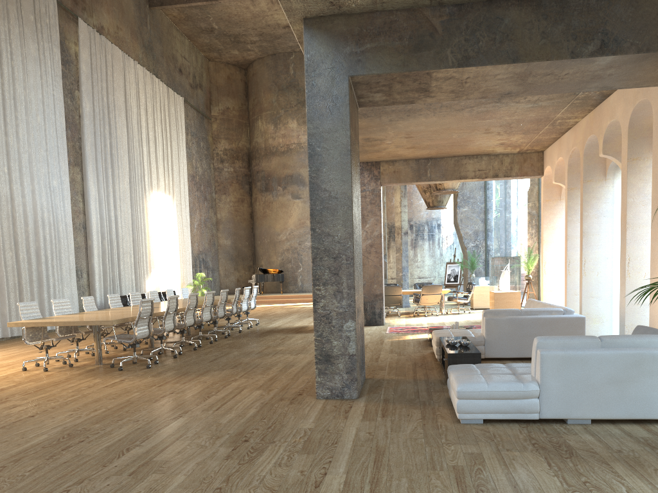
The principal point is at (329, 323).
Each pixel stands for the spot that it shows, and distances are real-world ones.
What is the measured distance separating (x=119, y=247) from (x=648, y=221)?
1484 centimetres

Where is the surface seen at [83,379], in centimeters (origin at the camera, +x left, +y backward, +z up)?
(330, -760, -76)

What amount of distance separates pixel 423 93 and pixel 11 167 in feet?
35.4

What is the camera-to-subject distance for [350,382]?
590cm

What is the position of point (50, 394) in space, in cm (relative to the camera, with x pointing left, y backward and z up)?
(328, -665, -84)

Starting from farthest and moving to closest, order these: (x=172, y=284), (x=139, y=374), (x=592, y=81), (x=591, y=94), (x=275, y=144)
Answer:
(x=275, y=144) → (x=172, y=284) → (x=591, y=94) → (x=139, y=374) → (x=592, y=81)

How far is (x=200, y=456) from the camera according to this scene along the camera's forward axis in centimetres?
420

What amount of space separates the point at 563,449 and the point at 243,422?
2676 mm

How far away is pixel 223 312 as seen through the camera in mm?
12170

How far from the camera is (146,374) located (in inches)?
307

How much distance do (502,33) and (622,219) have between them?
4.01 metres

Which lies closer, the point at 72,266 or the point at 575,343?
the point at 575,343

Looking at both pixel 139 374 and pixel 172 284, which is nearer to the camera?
pixel 139 374

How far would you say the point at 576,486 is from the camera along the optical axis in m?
3.40

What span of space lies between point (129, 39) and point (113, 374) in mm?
15774

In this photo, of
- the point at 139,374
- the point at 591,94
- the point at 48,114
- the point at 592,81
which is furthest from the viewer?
the point at 48,114

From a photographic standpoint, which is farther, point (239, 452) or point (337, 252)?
point (337, 252)

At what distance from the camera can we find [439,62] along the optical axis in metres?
5.48

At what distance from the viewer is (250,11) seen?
72.6 feet

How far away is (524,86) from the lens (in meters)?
6.12

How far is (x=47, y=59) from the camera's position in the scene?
14.4 metres

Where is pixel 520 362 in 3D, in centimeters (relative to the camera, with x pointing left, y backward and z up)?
(-264, -780, -55)

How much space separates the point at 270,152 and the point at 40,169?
47.3 ft
